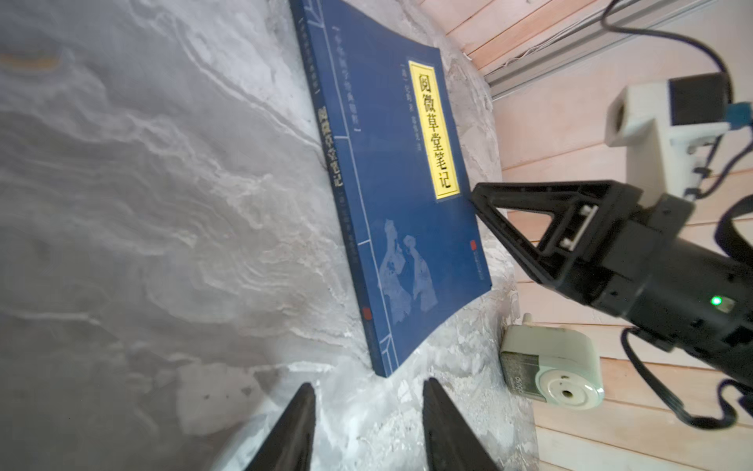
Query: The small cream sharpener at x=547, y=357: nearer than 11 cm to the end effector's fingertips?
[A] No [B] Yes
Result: [A] No
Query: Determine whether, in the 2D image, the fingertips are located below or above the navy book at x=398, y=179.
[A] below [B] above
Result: [A] below
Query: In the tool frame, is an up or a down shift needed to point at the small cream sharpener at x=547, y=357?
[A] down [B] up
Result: [A] down
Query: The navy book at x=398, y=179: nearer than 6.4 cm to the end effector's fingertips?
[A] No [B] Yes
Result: [A] No
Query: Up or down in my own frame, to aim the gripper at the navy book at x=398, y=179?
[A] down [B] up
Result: [B] up
